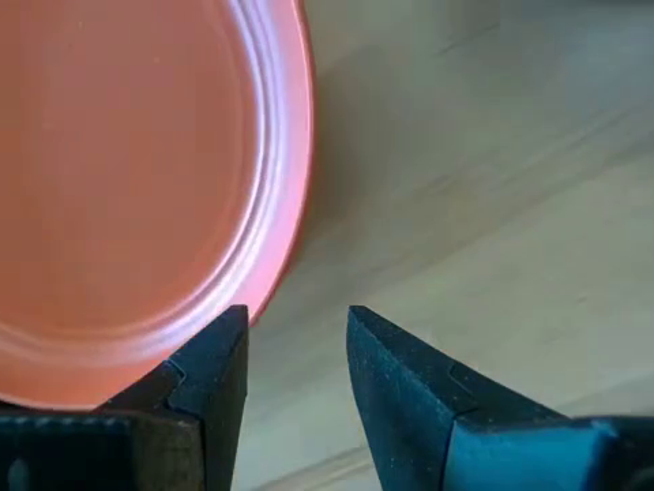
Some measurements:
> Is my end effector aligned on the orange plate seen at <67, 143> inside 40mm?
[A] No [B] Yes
A
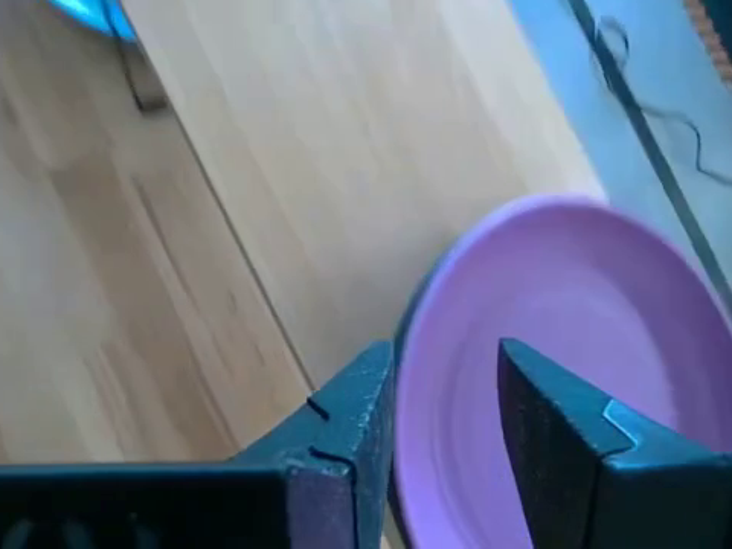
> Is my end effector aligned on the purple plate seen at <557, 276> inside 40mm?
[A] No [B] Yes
A
